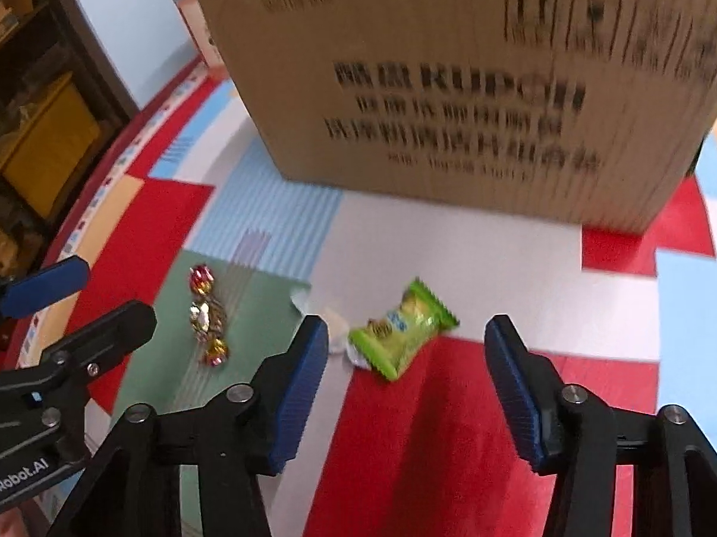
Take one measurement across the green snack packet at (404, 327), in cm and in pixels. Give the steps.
Actual size ≈ 4.3 cm
Opposite edges: (368, 359), (437, 298)
Size in the image = √((437 − 368)² + (359 − 298)²) = 92 px
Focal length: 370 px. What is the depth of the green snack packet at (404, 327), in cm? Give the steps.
Distance from the camera = focal length × actual size / size in the image = 370 × 4.3 / 92 = 17.3 cm
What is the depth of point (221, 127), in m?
0.294
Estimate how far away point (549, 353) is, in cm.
15.7
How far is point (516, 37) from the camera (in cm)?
11.0
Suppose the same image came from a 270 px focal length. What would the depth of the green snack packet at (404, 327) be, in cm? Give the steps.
Distance from the camera = focal length × actual size / size in the image = 270 × 4.3 / 92 = 12.6 cm
